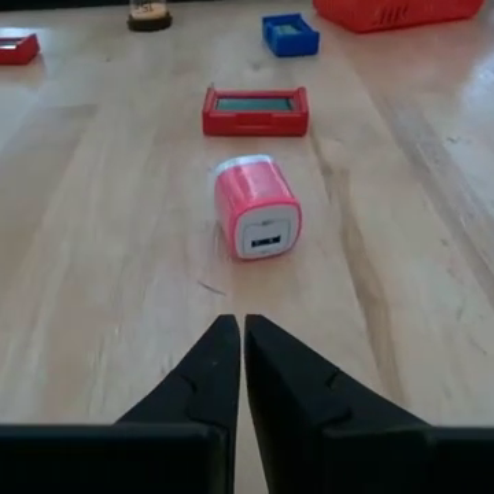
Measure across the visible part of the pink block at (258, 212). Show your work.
Physical size ≈ 4.3 cm
Edges: (245, 157), (269, 255)
Size in the image = sqrt((269 - 245)^2 + (255 - 157)^2) = 101 px
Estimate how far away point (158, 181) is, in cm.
23.5
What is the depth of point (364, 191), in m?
0.219
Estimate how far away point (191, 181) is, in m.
0.233
